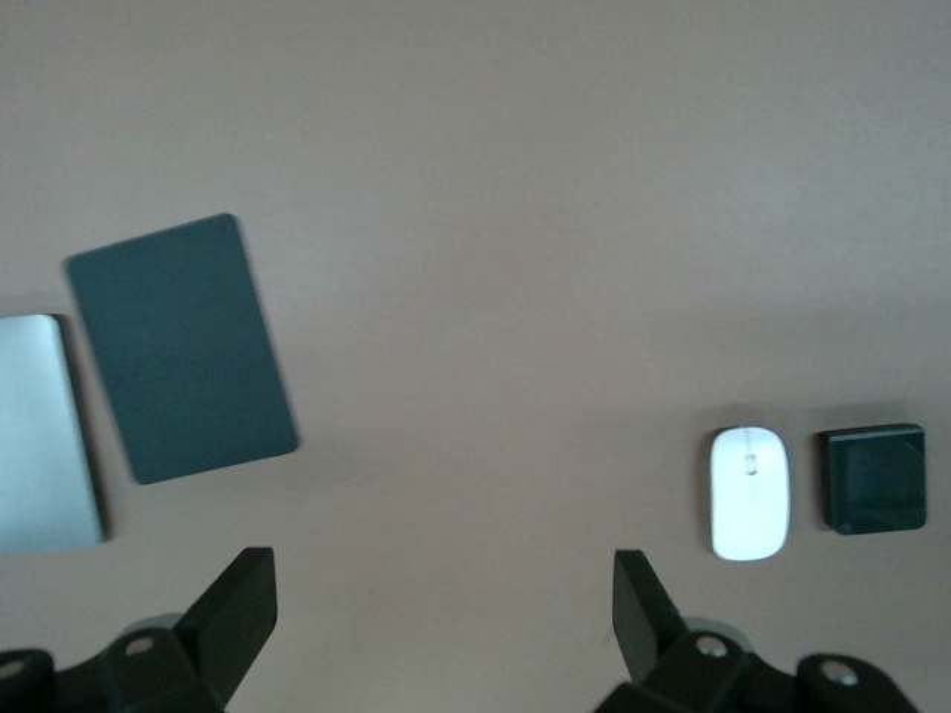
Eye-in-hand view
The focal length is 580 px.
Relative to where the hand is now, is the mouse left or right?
right
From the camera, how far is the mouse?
44.5 centimeters
